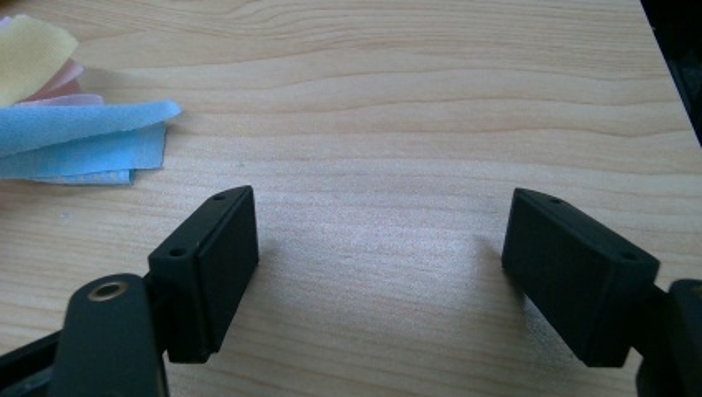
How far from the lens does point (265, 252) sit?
10.4 centimetres

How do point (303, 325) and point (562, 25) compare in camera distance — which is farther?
point (562, 25)

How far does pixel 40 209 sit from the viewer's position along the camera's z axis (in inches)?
4.35

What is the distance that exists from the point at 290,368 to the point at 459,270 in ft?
0.170

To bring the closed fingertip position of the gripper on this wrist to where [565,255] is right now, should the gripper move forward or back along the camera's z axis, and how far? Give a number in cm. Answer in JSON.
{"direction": "back", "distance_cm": 4.4}

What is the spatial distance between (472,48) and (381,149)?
0.063 meters

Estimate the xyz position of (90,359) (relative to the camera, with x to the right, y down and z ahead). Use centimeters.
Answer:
(-3.2, 2.0, 4.5)

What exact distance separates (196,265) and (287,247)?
44 mm

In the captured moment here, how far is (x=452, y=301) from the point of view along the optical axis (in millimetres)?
97

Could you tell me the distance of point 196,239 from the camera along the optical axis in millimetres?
65

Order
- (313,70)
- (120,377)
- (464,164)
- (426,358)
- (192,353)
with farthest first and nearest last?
(313,70)
(464,164)
(426,358)
(192,353)
(120,377)

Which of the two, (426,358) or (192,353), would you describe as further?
(426,358)

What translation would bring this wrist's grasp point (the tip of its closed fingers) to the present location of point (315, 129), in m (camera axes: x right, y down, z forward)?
(-0.021, -0.030, 0.012)

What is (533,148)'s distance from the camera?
120mm

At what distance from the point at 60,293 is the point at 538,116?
159 mm

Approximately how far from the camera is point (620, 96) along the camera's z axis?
0.131 metres

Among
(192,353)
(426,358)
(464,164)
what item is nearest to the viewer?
(192,353)

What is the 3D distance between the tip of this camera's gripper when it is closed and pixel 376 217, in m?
0.004

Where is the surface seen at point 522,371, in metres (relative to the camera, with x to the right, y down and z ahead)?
(0.043, 0.043, 0.089)

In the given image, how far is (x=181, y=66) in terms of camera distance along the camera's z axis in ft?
0.456

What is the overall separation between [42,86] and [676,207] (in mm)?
193

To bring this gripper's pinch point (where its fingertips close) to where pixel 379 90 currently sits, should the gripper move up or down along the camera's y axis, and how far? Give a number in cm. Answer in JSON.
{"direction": "up", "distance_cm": 4.6}

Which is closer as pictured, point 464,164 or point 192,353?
point 192,353

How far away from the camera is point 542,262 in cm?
7.6

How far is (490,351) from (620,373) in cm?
2.8

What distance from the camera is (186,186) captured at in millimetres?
114

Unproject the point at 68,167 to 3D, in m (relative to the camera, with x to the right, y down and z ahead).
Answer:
(-0.087, -0.009, 0.110)
